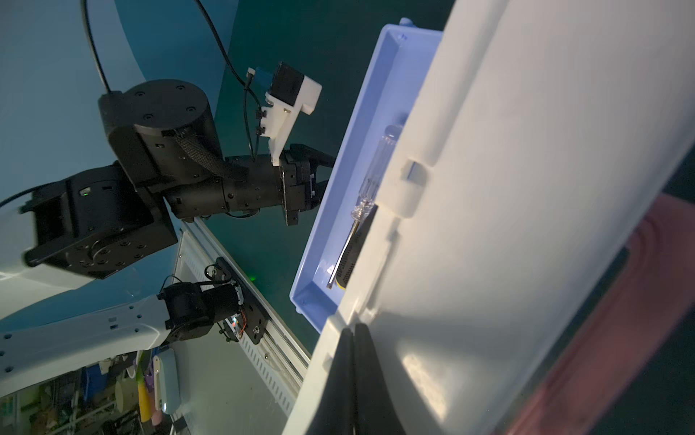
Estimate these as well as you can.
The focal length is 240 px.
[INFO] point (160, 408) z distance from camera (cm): 72
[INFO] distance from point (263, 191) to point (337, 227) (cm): 10
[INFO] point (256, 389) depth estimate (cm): 49
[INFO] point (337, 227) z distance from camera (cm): 31
